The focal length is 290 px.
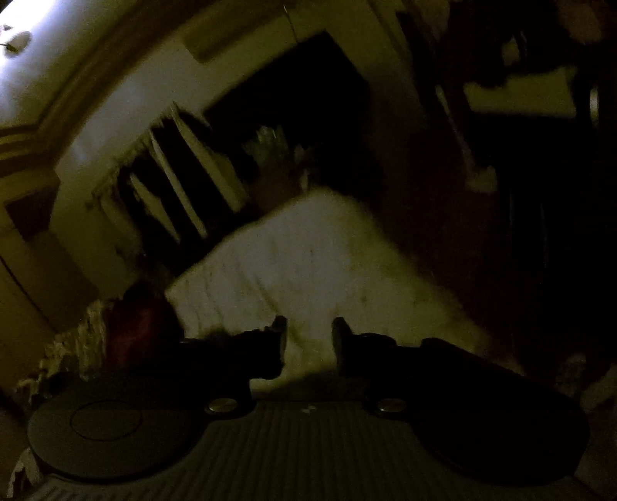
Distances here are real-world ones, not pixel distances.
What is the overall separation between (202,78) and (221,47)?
1.036 ft

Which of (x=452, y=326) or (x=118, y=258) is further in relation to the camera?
(x=118, y=258)

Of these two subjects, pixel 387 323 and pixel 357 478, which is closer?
pixel 357 478

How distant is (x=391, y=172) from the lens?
203.2cm

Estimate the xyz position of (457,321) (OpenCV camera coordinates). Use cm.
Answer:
(17.8, 8.2, 32.1)

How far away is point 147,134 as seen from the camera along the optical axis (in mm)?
1946

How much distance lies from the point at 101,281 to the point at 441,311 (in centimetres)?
304.4

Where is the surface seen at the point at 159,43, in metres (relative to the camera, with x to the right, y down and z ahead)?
(-1.405, -1.922, 1.784)

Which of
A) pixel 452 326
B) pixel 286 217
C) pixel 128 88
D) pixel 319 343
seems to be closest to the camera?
pixel 452 326

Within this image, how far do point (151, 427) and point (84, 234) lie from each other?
3091mm

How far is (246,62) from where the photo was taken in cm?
194.0

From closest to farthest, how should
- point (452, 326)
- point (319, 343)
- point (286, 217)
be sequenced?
point (452, 326), point (319, 343), point (286, 217)

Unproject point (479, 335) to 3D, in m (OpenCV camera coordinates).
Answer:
(0.203, 0.099, 0.303)

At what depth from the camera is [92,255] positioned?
222.9cm

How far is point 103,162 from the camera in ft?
6.833

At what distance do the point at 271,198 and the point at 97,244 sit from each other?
5.917 ft

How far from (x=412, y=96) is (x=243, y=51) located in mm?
1420

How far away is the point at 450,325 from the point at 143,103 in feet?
9.061

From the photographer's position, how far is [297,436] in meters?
0.049

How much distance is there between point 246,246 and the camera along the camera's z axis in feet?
3.515

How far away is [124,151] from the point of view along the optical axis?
2081 millimetres

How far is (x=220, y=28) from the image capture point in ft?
5.917

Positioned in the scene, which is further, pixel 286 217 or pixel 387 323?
pixel 286 217
